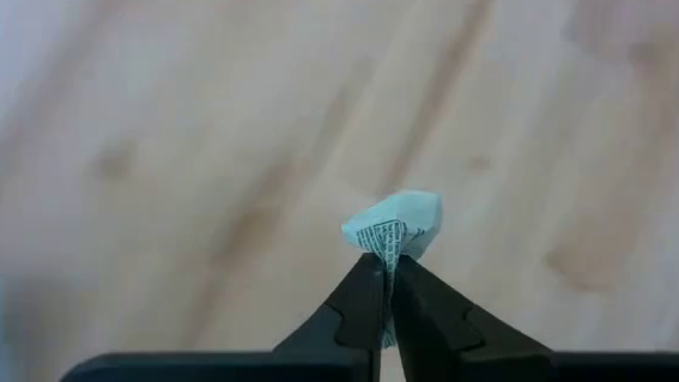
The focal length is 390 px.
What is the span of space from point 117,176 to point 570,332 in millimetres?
241

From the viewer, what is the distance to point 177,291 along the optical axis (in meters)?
0.177

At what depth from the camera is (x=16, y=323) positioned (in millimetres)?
167

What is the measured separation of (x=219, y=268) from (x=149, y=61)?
0.103m

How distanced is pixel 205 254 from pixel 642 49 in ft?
0.889

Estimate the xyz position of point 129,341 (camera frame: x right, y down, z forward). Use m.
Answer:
(-0.093, 0.067, 0.172)

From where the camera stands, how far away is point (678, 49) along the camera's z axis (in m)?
0.228

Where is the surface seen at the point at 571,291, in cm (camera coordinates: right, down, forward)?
(12.6, 5.5, 20.3)

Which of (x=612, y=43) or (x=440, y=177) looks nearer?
(x=440, y=177)

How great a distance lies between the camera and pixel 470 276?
19.6 centimetres

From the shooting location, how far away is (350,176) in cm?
19.3

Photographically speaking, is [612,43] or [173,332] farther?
[612,43]

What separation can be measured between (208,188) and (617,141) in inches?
8.84

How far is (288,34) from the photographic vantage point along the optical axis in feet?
0.646

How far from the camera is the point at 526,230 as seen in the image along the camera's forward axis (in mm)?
203

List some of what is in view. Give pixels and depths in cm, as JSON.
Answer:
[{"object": "packet", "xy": [393, 224], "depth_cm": 9.8}]

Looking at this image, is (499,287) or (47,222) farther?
(499,287)

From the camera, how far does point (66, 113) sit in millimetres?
179
